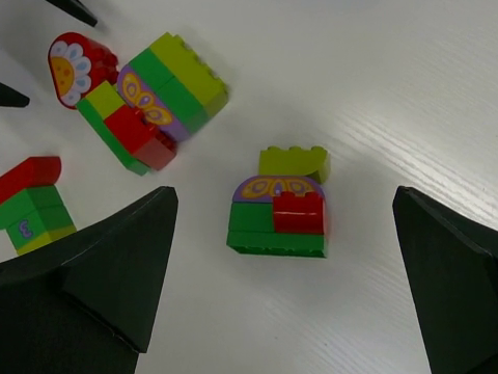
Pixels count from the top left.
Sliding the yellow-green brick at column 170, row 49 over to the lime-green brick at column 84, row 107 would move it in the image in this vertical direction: down.
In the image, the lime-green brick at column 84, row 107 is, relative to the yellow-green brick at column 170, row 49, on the left.
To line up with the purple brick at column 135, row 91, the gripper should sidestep left.
